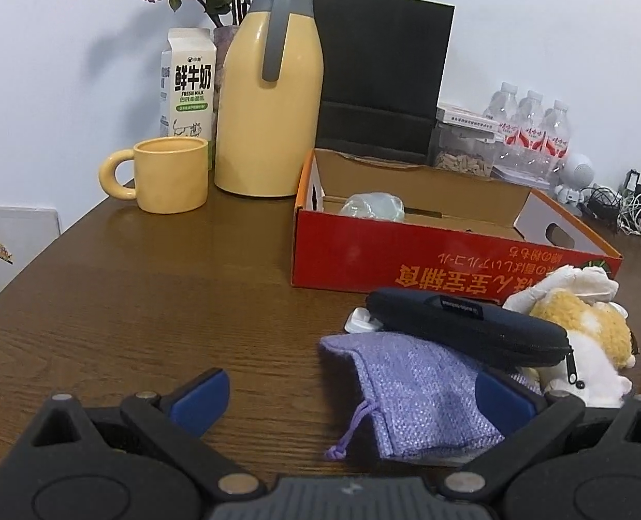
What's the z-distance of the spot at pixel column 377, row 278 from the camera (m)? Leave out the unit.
0.316
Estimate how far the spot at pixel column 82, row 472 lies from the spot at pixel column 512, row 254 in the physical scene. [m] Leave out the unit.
0.325
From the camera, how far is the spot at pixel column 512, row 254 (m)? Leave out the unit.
0.300
